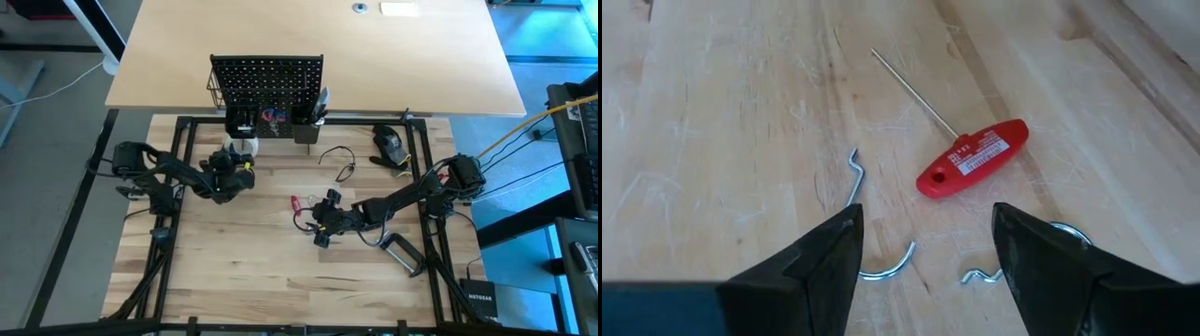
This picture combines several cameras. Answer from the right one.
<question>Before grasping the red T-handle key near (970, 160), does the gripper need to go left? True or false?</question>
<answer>false</answer>
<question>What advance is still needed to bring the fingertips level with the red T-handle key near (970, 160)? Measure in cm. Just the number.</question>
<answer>6.0</answer>
